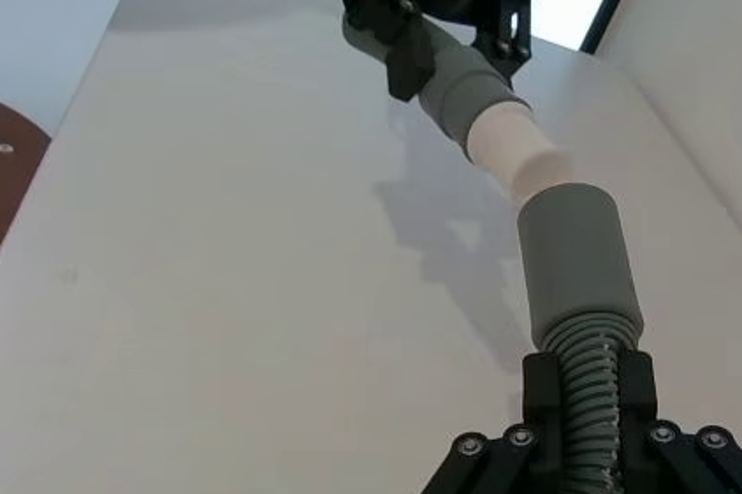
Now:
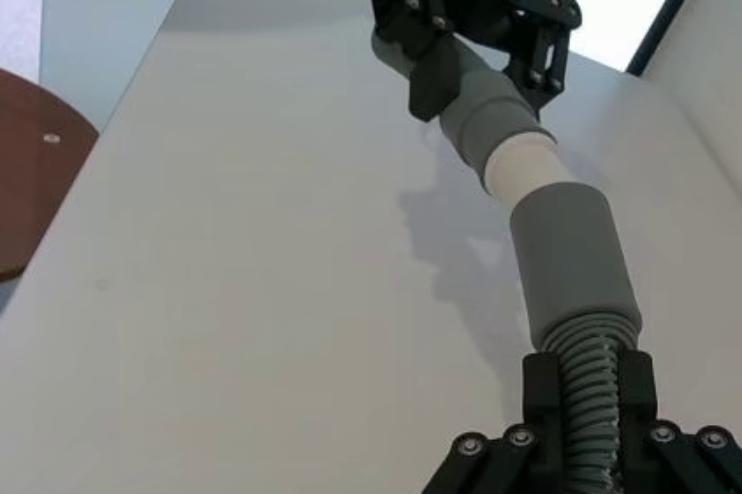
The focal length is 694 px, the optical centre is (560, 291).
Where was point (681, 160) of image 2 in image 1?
[643, 134]
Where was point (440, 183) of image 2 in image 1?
[412, 171]
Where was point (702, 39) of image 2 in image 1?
[655, 12]
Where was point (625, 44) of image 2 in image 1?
[578, 22]
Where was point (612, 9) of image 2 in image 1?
out of view
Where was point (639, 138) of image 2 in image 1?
[600, 114]
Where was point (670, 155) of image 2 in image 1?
[632, 129]
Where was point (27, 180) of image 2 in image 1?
out of view
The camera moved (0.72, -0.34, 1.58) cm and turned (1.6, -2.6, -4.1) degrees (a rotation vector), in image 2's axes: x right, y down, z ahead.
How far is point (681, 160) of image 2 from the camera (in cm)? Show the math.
Same point in image 1: (643, 134)
Lens distortion: small
Without the rotation = (643, 134) rotated by (-1.6, 2.6, 4.1) degrees = (685, 161)
Disparity in x = 685 - 681 = 4 px, too small to triangulate
Depth ≈ 77.3 cm
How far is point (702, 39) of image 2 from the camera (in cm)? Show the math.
Same point in image 1: (655, 12)
Lens distortion: small
Without the rotation = (655, 12) rotated by (-1.6, 2.6, 4.1) degrees = (705, 41)
Disparity in x = 705 - 702 = 3 px, too small to triangulate
Depth ≈ 94.9 cm
